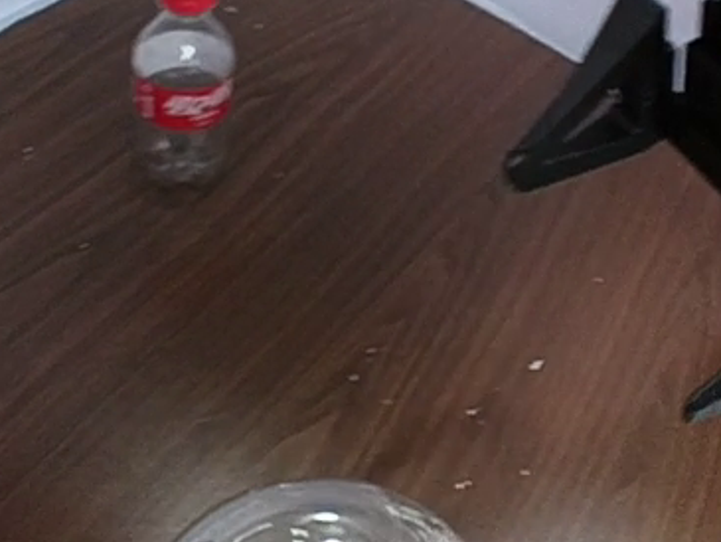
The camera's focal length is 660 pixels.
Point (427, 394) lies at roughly 39.7cm from the camera.
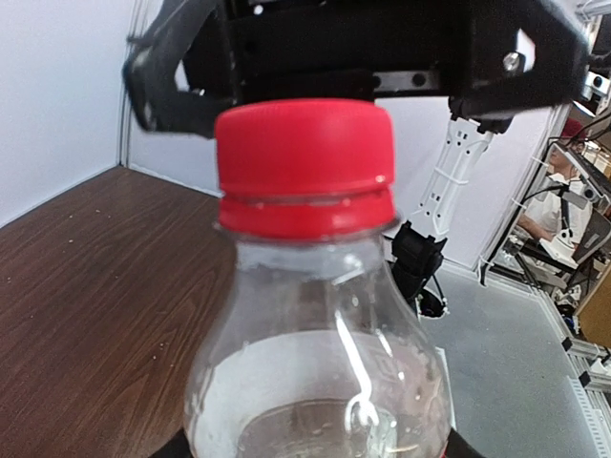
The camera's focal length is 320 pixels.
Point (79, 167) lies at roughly 62.3cm from the camera.
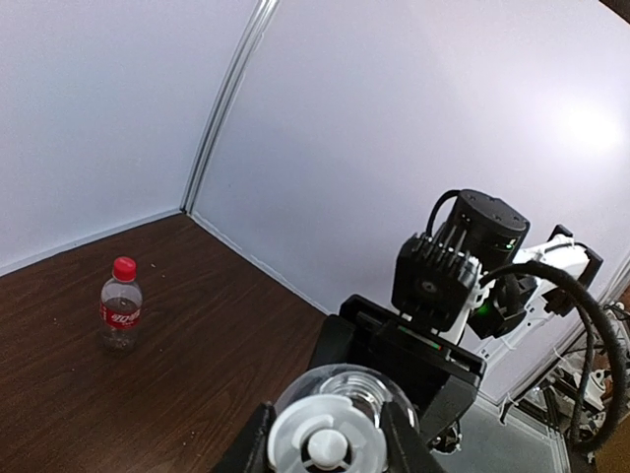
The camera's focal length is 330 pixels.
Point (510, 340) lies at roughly 45.0cm from the camera.
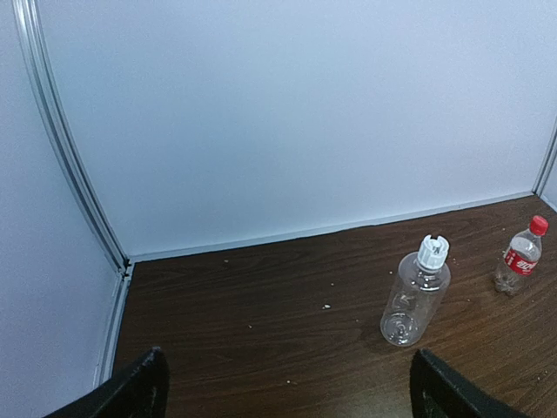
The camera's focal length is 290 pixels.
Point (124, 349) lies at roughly 40.0cm from the camera.
